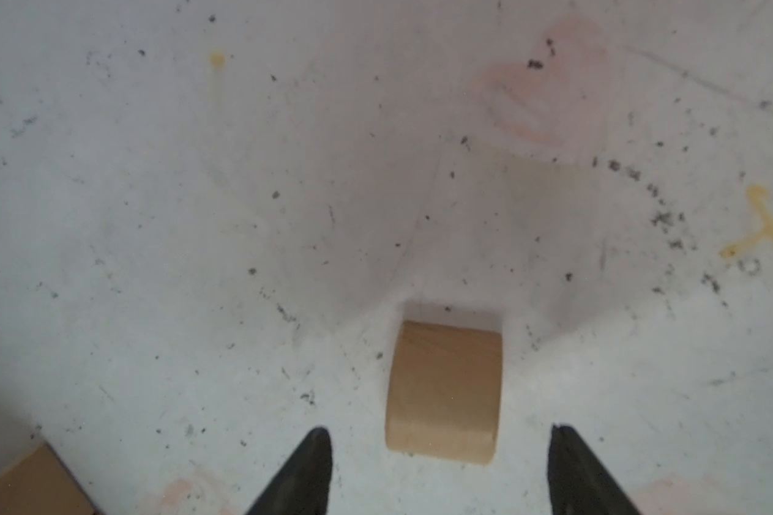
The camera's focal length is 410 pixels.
**Compute the lateral displacement of the yellow cross from the center of the fingertips. Answer in a sentence.**
To line the gripper up with the yellow cross, it needs to move 8.6cm right.

**Move the end effector until it points at the faded pink heart — how far in each direction, sideways and vertical? Answer in a sentence.**
Lining the jaws up with the faded pink heart requires a translation of 2.9cm right and 6.8cm up.

**The yellow cross relative to the end effector axis, up/down, as seen from the wrist camera? Answer in a sentence.**
Aligning the fingers with the yellow cross, as seen in the wrist camera, takes a vertical move of 3.7cm up.

**If we only count the gripper's forward direction, how far is the yellow cross from the fingertips? Answer in a sentence.**
The gripper's remaining advance to be level with the yellow cross is 3.0cm.

**how much further forward from the gripper tips to the faded pink heart
Answer in a sentence.**
Measured along the approach axis, the fingertips are short of the faded pink heart by 4.4cm.

